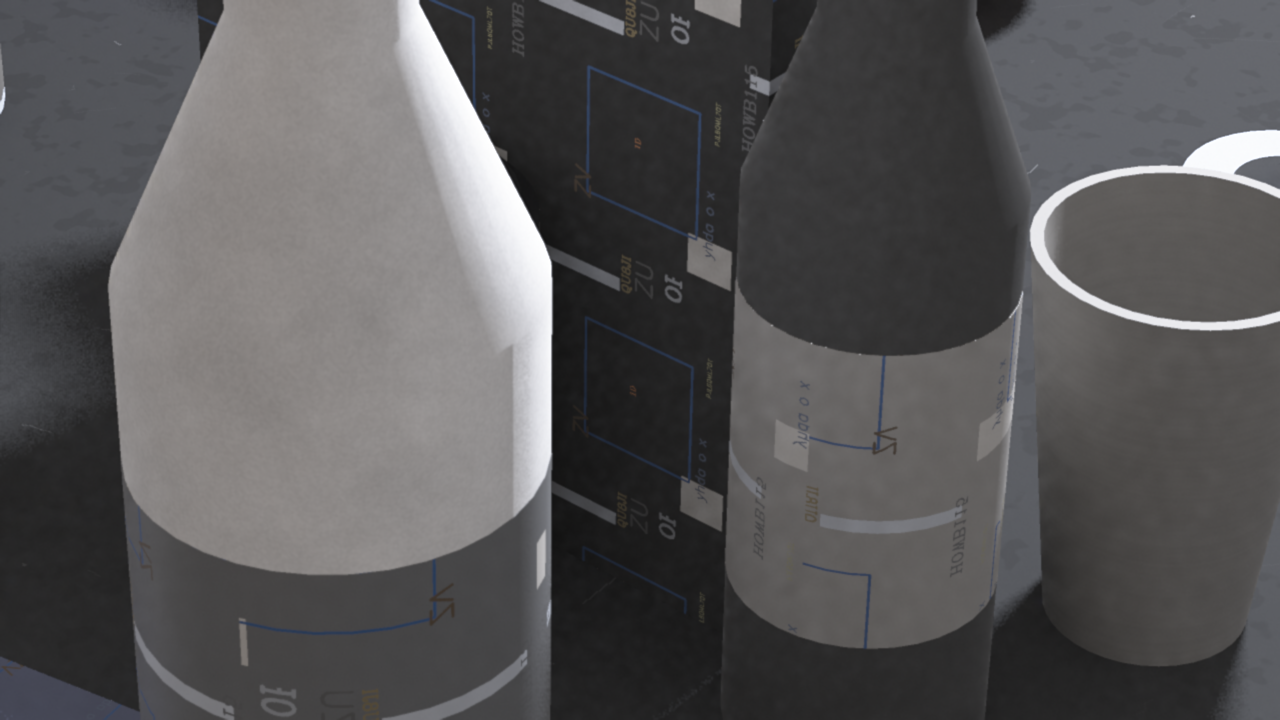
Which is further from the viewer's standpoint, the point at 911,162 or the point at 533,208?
the point at 533,208

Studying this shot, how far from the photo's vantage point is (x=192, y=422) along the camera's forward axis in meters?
0.60

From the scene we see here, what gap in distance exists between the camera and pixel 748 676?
79.8 cm

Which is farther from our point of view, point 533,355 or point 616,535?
point 616,535

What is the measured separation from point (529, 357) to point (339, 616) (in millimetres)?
55

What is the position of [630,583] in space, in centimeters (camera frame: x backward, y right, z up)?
(-85.8, -0.2, -5.3)

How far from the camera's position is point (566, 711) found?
820mm

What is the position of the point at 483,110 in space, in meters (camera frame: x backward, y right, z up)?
(-0.821, -0.035, 0.056)

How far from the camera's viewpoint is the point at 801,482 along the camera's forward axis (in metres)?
0.76

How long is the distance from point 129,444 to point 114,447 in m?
0.28

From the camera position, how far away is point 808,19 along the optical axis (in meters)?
0.76

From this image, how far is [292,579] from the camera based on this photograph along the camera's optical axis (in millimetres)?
614

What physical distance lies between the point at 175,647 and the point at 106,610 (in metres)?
0.22

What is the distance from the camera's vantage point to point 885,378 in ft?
2.42

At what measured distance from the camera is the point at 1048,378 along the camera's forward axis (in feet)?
2.65

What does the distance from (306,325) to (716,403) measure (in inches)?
9.15

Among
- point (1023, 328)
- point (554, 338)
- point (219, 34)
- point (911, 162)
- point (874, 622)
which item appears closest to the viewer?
point (219, 34)

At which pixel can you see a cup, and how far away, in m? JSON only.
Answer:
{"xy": [1156, 407], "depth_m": 0.789}
